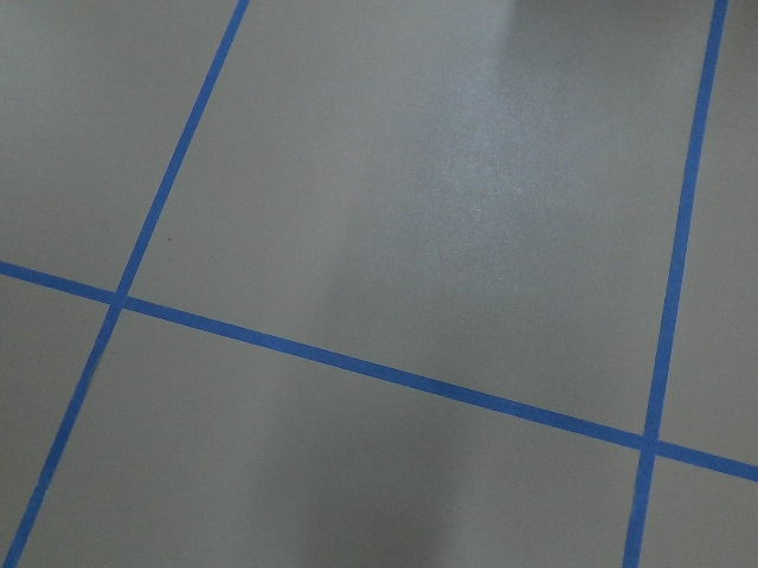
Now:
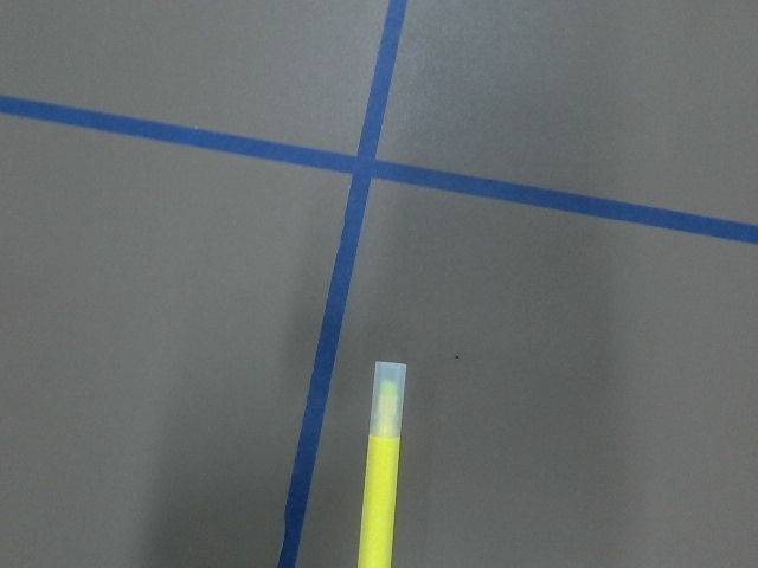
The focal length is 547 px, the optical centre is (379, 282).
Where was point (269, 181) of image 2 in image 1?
[572, 448]
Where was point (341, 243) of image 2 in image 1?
[631, 506]
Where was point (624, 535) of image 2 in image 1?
out of view
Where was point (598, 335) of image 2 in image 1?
out of view
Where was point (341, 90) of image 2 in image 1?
[627, 377]
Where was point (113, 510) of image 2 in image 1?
out of view
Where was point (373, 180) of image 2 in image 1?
[656, 455]
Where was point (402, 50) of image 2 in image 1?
[675, 348]
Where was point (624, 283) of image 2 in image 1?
out of view
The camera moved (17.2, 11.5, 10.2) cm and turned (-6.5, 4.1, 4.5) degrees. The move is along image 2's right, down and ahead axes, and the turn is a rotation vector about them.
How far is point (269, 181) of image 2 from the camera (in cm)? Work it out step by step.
Same point in image 1: (572, 448)
Lens distortion: small
Without the rotation = (572, 448) rotated by (6.5, -4.1, -4.5) degrees = (534, 366)
Parallax in x = 534 - 269 = 265 px
Pixels from centre = 534 - 379 = 155 px
Depth = (focal length * move right - pixels from centre * move ahead) / parallax = (547 * 17.2 - 155 * 10.2) / 265 = (9408.4 - 1581) / 265 = 7827.4 / 265 = 29.5 cm
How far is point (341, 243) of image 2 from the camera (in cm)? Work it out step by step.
Same point in image 1: (631, 506)
Lens distortion: small
Without the rotation = (631, 506) rotated by (6.5, -4.1, -4.5) degrees = (590, 414)
Parallax in x = 590 - 341 = 249 px
Pixels from centre = 590 - 379 = 211 px
Depth = (focal length * move right - pixels from centre * move ahead) / parallax = (547 * 17.2 - 211 * 10.2) / 249 = (9408.4 - 2152.2) / 249 = 7256.2 / 249 = 29.1 cm
